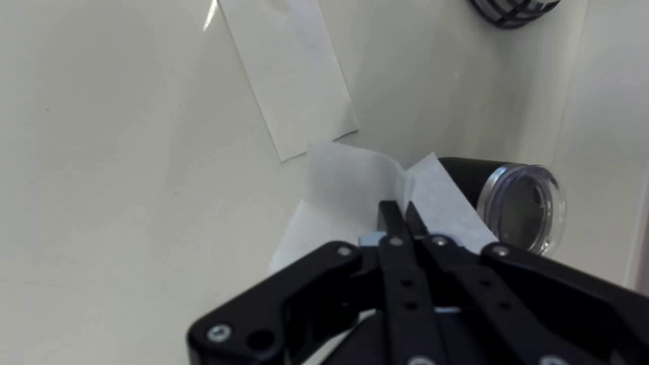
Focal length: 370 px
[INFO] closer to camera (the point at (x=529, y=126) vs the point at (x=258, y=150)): the point at (x=258, y=150)
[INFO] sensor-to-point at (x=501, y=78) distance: 0.440 meters
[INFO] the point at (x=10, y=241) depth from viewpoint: 0.225 meters
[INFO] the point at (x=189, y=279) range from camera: 0.278 meters
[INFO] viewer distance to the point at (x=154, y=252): 0.265 meters
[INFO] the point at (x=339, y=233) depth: 0.177 meters
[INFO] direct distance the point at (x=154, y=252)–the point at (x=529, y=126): 0.452 meters
